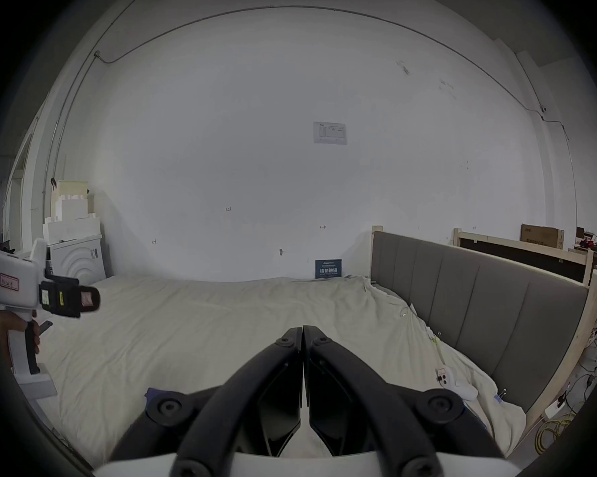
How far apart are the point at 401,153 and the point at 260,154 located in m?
0.993

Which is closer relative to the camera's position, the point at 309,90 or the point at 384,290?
the point at 384,290

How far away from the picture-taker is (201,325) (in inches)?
24.55

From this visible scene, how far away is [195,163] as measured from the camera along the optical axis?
3.714 feet

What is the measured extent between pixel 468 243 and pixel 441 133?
3.123 feet

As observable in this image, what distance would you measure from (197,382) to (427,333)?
0.693m

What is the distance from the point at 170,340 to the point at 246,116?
1.334 metres

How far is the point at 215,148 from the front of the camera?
112.7cm

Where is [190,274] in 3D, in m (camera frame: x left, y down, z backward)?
(0.775, 0.251, -1.214)

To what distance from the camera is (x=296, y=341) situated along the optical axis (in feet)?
0.281

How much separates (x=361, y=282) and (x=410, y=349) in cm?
60.6

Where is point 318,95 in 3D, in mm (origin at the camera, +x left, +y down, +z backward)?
(-130, -1021, -1105)

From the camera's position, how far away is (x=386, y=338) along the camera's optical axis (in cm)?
50.9

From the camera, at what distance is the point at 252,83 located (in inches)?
42.26

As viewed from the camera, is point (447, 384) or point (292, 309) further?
point (292, 309)

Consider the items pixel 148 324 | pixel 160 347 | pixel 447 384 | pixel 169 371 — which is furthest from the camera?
pixel 148 324

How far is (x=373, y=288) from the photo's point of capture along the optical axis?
2.926ft

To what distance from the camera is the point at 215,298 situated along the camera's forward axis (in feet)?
2.901

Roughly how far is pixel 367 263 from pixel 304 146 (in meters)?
0.900

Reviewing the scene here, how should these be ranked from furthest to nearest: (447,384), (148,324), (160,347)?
(148,324)
(160,347)
(447,384)

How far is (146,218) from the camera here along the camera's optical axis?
1.157 m

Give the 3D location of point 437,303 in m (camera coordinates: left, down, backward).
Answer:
(-0.461, 0.213, -0.494)

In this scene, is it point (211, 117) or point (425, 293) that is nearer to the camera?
point (425, 293)
